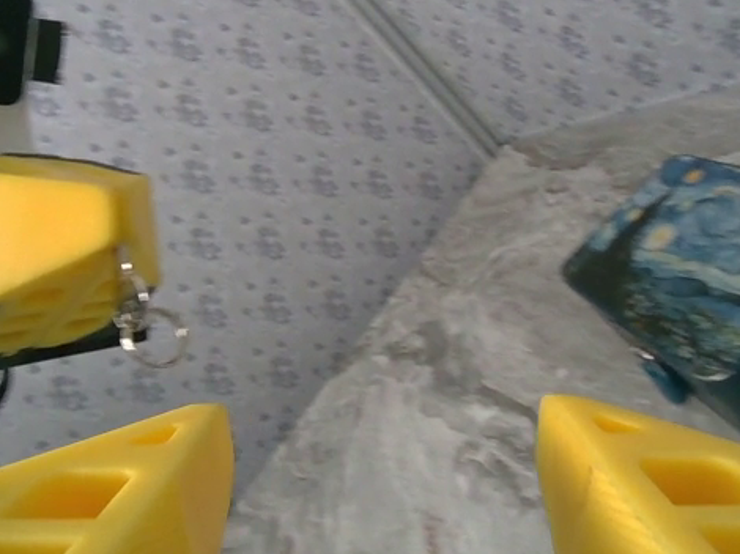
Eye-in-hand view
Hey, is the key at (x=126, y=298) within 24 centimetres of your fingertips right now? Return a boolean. True
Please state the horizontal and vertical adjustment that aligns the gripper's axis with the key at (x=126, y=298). Left: 7.2 centimetres, down: 2.9 centimetres
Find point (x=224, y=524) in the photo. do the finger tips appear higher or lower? Higher
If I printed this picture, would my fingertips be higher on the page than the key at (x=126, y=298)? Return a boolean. False
